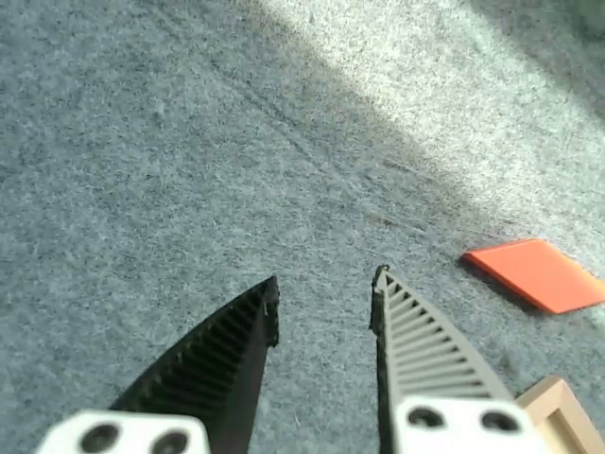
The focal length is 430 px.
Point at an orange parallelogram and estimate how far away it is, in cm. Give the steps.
Pixel: (533, 274)
Endpoints: (522, 296), (553, 248)
Size in pixels = sqrt((553 - 522)^2 + (296 - 248)^2) = 57 px
True size: about 2.6 cm
Depth = focal length * true size / size in pixels = 430 * 2.6 / 57 = 19.6 cm
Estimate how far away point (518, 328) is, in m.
0.199
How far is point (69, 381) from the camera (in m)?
0.172
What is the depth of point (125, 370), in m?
0.175
